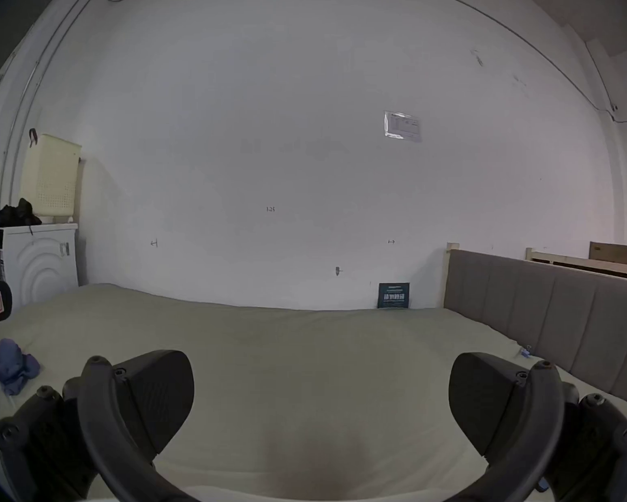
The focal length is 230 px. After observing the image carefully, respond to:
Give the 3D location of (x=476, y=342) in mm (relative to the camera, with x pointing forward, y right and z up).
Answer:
(618, 551, -320)

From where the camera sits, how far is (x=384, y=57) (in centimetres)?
100.6

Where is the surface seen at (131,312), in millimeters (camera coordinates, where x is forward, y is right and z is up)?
(751, -763, -265)

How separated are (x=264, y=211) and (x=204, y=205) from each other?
0.314 metres

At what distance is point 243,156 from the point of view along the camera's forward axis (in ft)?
3.385

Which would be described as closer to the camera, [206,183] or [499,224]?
[206,183]

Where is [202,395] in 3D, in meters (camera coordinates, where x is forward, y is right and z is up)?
(0.414, -0.252, -0.323)

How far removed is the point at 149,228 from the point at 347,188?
3.507 feet

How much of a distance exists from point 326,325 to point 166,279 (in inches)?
33.95

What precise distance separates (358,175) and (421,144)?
0.432 meters

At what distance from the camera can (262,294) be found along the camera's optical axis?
110.2 cm

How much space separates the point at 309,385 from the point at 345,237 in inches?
29.30

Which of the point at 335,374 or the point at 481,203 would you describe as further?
the point at 481,203

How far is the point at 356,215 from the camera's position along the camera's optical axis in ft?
3.627

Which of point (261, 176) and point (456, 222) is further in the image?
point (456, 222)

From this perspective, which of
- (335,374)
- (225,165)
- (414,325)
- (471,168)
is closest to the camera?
(335,374)

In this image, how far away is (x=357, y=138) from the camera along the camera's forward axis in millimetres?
1063

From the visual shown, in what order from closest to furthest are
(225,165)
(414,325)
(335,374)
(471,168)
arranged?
(335,374)
(414,325)
(225,165)
(471,168)

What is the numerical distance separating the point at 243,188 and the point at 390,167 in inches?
29.51

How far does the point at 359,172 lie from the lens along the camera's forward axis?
108.4 cm

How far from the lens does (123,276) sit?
104.6cm

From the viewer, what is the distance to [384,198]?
1106mm

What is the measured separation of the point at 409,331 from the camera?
0.813 metres
